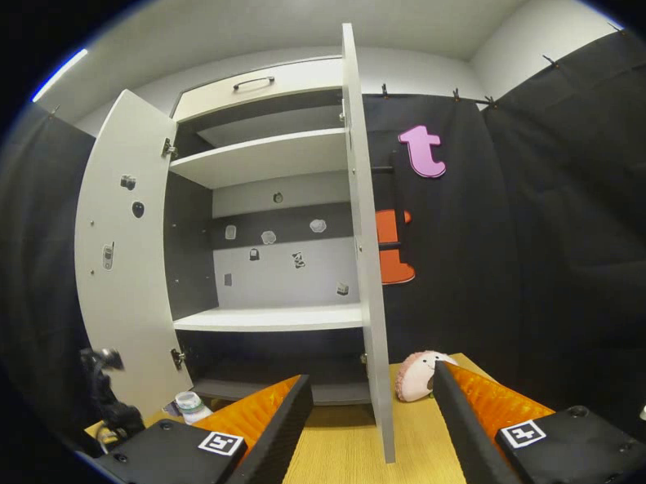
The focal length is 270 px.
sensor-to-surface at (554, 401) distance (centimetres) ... 57.5
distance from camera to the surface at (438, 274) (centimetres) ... 91.1
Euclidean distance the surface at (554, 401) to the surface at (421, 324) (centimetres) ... 78.0
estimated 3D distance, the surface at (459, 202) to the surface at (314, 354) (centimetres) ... 85.1
